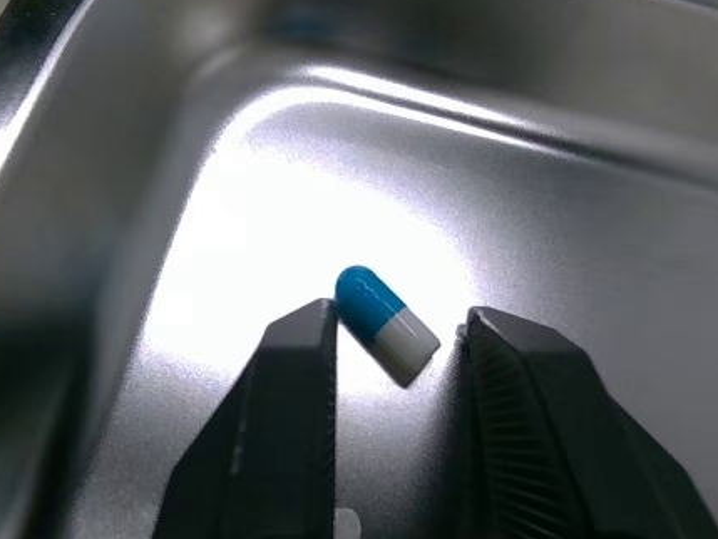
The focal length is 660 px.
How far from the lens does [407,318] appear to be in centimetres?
10.2

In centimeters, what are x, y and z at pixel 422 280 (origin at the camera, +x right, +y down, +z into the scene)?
(1.0, 0.2, 10.8)

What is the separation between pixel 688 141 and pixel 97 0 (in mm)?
102

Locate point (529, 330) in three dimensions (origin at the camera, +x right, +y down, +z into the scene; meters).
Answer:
(0.023, 0.008, 0.088)

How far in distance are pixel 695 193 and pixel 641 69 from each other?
0.025 metres

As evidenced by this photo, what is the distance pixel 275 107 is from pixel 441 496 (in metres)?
0.071

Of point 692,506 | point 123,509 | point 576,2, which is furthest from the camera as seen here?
point 576,2

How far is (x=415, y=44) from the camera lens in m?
0.114

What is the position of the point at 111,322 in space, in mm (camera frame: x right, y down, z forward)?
(-37, 8, 96)

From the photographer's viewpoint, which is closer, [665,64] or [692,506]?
[692,506]

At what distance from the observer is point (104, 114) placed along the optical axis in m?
0.100

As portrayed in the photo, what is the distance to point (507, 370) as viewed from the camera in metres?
0.080

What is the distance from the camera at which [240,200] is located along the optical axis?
10.9 cm

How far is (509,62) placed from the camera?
113 millimetres

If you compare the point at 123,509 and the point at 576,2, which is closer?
the point at 123,509

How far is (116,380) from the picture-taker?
0.308ft

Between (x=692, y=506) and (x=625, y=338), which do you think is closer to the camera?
(x=692, y=506)

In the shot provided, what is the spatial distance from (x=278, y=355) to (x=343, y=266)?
0.030 m

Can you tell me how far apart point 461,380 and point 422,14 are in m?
0.062

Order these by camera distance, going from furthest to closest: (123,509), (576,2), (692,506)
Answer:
1. (576,2)
2. (123,509)
3. (692,506)

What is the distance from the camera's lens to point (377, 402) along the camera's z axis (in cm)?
10.0

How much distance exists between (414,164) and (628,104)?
0.039 m

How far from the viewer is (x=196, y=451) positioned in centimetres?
6.8
